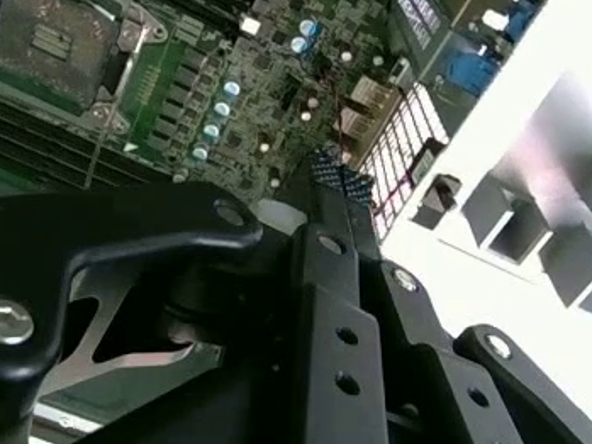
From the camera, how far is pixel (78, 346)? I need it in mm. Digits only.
94
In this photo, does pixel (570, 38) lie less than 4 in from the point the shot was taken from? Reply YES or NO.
NO
